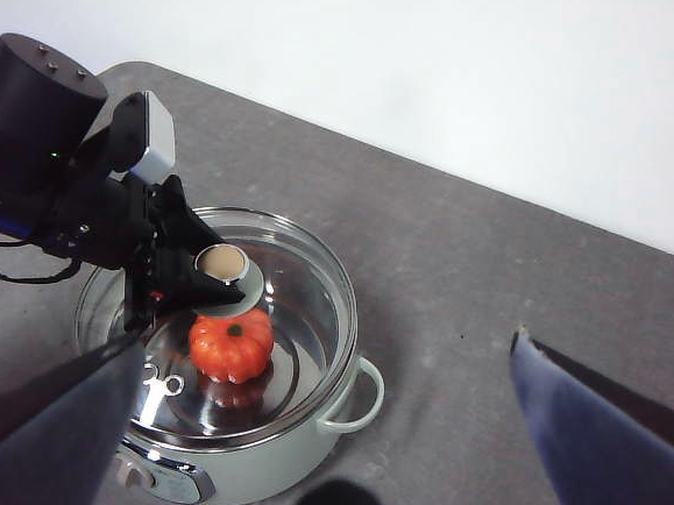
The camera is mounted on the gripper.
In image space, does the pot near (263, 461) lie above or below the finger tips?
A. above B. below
B.
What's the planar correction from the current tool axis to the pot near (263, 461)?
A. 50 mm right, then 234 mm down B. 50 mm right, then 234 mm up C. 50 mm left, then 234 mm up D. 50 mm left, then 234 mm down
D.
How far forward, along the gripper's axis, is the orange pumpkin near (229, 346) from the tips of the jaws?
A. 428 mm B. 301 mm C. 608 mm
B.
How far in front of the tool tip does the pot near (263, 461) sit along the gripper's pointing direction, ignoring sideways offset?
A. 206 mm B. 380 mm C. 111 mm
A.
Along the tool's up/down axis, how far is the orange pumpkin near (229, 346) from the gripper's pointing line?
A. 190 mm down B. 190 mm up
A.
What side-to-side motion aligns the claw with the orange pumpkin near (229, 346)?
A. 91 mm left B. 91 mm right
A.
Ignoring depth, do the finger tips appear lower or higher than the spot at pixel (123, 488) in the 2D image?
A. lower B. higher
B.
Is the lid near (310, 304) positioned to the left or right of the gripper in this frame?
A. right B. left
B.
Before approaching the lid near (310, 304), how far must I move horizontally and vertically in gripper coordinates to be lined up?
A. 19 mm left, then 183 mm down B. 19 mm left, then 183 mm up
A.
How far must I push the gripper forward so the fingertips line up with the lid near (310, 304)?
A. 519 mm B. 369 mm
B.
